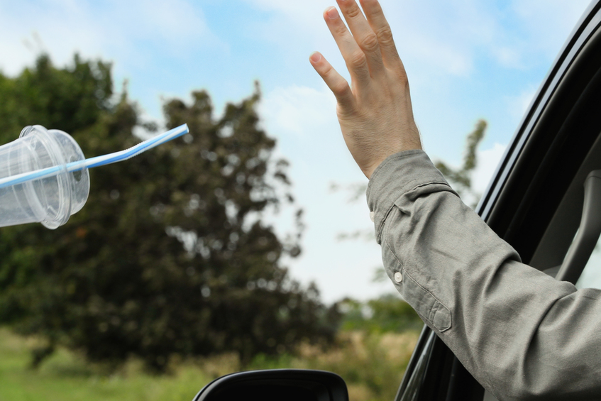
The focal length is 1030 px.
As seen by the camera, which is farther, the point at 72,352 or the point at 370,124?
the point at 72,352

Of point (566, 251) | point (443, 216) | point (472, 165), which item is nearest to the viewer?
point (443, 216)

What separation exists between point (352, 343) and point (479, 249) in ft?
44.1

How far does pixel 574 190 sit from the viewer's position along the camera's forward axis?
185 cm

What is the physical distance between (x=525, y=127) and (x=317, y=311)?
17219 millimetres

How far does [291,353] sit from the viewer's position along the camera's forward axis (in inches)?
755

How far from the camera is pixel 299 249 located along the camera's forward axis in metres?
17.9

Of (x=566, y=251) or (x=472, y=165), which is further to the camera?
(x=472, y=165)

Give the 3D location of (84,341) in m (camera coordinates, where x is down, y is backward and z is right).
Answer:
(2.60, -18.97, -3.98)

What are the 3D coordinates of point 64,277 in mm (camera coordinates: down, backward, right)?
(1395, -18507, -4223)

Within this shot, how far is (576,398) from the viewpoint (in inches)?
51.0

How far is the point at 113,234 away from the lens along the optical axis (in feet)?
59.3

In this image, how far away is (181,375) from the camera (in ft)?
59.3

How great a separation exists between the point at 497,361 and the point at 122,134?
13.9 metres

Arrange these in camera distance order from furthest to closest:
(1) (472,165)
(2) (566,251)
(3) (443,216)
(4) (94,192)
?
(4) (94,192), (1) (472,165), (2) (566,251), (3) (443,216)

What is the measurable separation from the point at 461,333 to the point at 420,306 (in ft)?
0.27

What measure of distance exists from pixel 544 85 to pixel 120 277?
17.5 metres

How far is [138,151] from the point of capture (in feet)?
4.85

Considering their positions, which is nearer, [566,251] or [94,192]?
[566,251]

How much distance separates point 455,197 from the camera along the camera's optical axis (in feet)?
4.70

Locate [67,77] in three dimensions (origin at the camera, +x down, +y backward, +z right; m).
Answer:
(-1.11, -9.54, -2.12)

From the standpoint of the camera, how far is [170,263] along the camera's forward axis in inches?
710

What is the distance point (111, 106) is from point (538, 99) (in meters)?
11.4
